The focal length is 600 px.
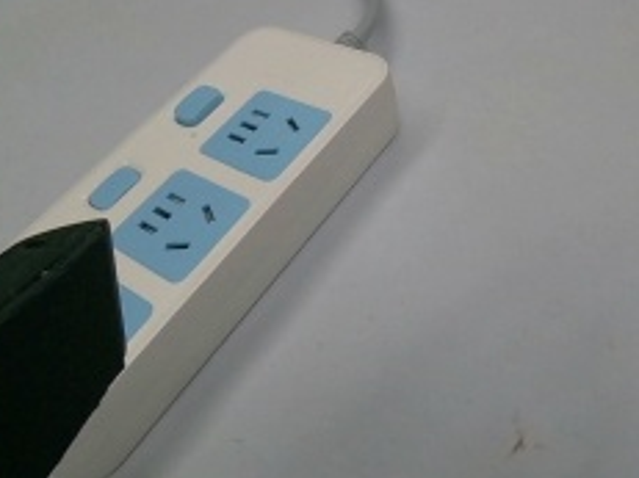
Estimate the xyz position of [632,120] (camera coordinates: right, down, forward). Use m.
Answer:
(0.112, -0.043, 0.205)

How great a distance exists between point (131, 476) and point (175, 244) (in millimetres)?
67

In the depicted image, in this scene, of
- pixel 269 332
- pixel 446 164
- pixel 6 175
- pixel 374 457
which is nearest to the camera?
pixel 374 457

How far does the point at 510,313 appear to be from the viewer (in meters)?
0.173

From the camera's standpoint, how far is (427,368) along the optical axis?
0.558ft

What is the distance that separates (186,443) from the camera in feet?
0.575

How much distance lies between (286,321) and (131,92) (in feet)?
0.511

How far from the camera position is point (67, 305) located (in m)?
0.080

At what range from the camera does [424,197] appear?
8.14 inches

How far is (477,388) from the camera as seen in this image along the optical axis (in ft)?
0.536

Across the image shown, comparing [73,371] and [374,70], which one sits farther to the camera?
[374,70]

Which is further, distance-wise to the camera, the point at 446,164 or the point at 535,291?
the point at 446,164

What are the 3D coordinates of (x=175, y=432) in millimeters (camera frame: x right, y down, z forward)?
(-41, 56, 178)

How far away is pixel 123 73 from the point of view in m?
0.299

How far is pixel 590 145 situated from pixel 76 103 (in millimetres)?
230

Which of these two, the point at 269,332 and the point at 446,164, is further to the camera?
the point at 446,164

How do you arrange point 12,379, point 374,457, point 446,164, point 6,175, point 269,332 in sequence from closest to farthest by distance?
point 12,379, point 374,457, point 269,332, point 446,164, point 6,175

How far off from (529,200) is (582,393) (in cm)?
6.8

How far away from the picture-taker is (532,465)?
148 millimetres

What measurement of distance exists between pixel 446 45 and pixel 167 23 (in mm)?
150

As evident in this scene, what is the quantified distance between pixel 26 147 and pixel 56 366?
23.3 cm

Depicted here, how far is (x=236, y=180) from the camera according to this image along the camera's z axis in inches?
7.54

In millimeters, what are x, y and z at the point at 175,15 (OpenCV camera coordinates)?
(-74, -117, 319)
